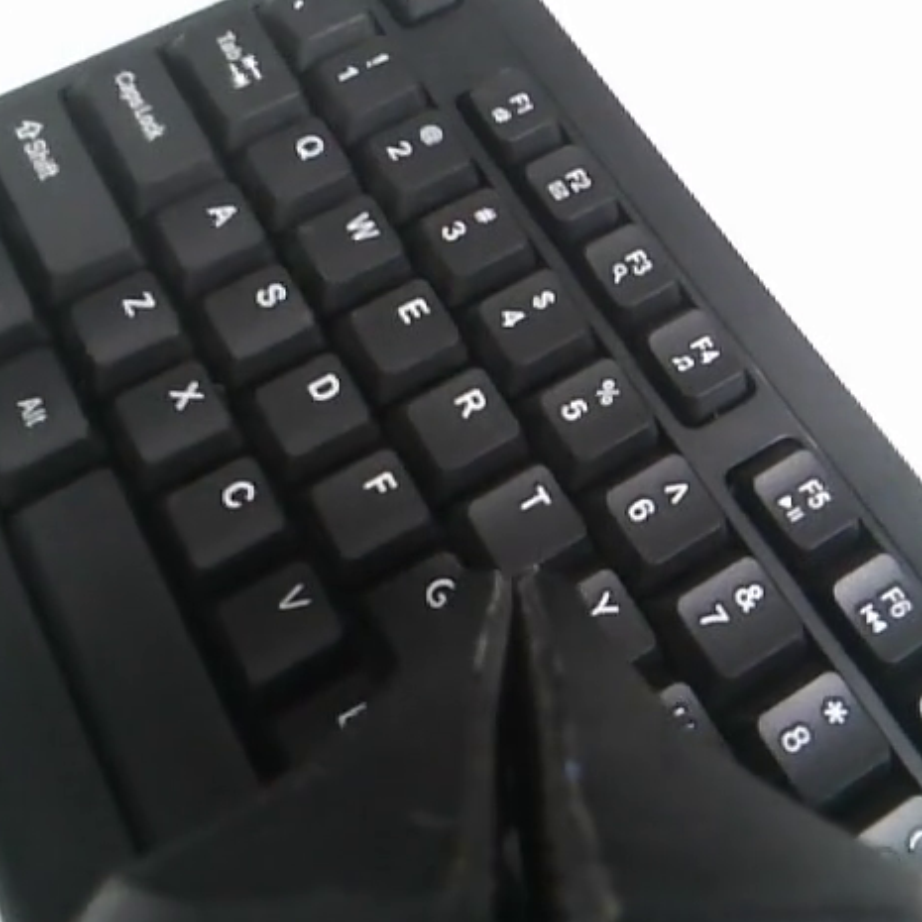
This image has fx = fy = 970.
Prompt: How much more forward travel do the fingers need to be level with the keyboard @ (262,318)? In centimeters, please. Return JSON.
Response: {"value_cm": 5.5}

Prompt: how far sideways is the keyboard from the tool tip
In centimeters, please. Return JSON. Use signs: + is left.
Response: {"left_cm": 4.0}

